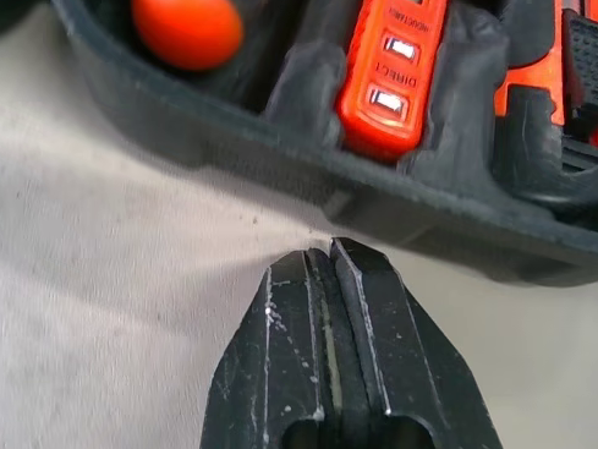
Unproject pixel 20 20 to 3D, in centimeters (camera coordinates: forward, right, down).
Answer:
(9.8, -5.8, -4.3)

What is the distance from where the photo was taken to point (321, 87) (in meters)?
0.09

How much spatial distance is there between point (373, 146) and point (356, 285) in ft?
0.10

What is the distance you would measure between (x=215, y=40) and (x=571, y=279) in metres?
0.09

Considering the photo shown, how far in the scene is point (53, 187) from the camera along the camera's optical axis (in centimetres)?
9.1

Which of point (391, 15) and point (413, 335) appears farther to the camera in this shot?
point (391, 15)

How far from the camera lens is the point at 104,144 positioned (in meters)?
0.10

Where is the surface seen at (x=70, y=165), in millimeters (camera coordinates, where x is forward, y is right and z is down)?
(94, -45, -12)

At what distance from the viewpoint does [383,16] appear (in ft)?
0.33

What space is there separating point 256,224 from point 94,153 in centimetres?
3.6

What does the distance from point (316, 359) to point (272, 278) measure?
0.03 metres

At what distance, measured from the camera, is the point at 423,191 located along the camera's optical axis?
0.273ft

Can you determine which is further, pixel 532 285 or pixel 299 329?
pixel 532 285

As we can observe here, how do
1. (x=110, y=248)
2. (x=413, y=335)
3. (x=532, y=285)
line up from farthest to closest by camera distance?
(x=532, y=285), (x=110, y=248), (x=413, y=335)

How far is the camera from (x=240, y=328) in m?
0.08

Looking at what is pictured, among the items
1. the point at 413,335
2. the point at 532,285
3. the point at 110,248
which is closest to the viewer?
the point at 413,335

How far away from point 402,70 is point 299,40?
0.02 m

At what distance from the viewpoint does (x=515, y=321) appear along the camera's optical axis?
107mm

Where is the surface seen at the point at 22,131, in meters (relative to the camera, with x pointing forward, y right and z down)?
(0.093, -0.054, -0.018)

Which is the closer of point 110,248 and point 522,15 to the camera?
point 110,248

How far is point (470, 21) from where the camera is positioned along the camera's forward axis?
0.11 m

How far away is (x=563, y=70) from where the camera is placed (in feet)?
0.38

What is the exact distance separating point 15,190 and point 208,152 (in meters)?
0.04
